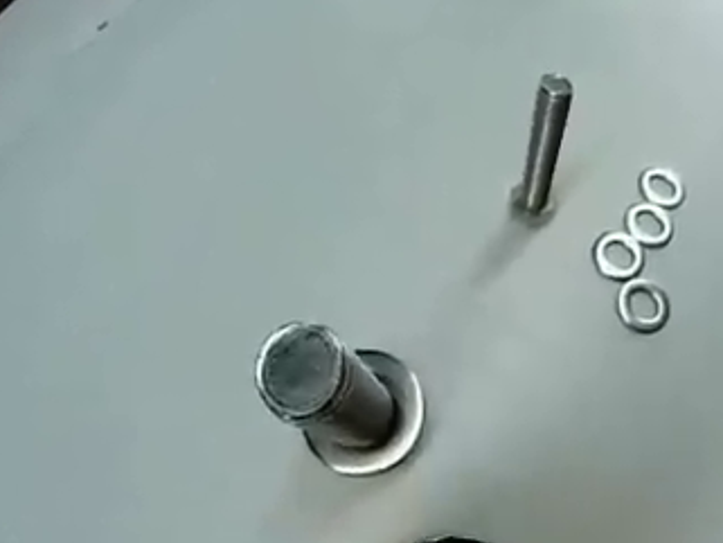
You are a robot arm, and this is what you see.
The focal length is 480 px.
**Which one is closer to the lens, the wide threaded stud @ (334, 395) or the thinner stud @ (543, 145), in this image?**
The wide threaded stud

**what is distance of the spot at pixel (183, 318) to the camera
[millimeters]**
174 millimeters

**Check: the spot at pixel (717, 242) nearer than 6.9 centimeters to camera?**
No

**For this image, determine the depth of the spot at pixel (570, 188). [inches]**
6.4 inches

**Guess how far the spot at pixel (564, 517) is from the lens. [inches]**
4.6 inches

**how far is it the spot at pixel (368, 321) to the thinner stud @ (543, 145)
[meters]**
0.078 meters

